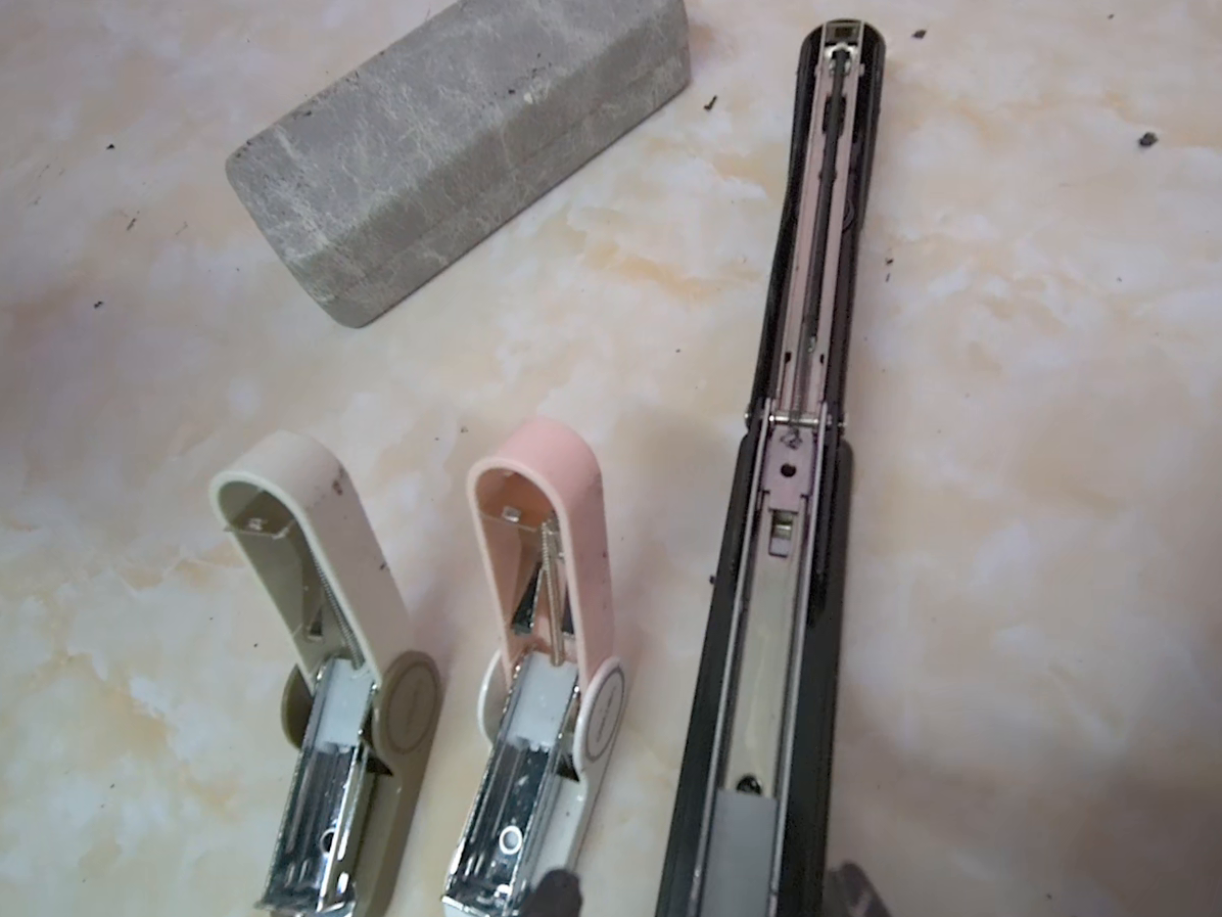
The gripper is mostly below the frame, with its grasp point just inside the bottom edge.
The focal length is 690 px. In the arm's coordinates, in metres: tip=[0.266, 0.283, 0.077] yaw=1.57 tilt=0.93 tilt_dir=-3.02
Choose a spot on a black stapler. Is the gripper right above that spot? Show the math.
Black stapler: pixel (783, 557)
Spot straight below the gripper: (720, 894)
Error right in the picture ≈ 0.015 m
Error up in the picture ≈ 0.063 m
Picture right, in the arm's axes = (cos(yaw), sin(yaw)) = (cos(1.57), sin(1.57)) = (0.001, 1.000)
Picture up, in the arm's axes = (-sin(yaw), cos(yaw)) = (-1.000, 0.001)
Move = error right × picture right + error up × picture up = 0.015 × (0.001, 1.000) + 0.063 × (-1.000, 0.001) = (-0.063, 0.015) m
Goal = tip + move = (0.266, 0.283) + (-0.063, 0.015) = (0.203, 0.298) m
Length of the move = √((-0.063)² + 0.015²) = 0.065 m
Lined up (within 0.02 m)? 0.065 ≥ 0.02, so no
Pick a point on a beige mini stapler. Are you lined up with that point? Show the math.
Beige mini stapler: pixel (337, 693)
Spot straight below the gripper: (720, 894)
Error right in the picture ≈ -0.095 m
Error up in the picture ≈ 0.040 m
Picture right, in the arm's axes = (cos(yaw), sin(yaw)) = (cos(1.57), sin(1.57)) = (0.001, 1.000)
Picture up, in the arm's axes = (-sin(yaw), cos(yaw)) = (-1.000, 0.001)
Move = error right × picture right + error up × picture up = -0.095 × (0.001, 1.000) + 0.040 × (-1.000, 0.001) = (-0.040, -0.095) m
Goal = tip + move = (0.266, 0.283) + (-0.040, -0.095) = (0.226, 0.188) m
Length of the move = √((-0.040)² + (-0.095)²) = 0.103 m
Lined up (within 0.02 m)? 0.103 ≥ 0.02, so no
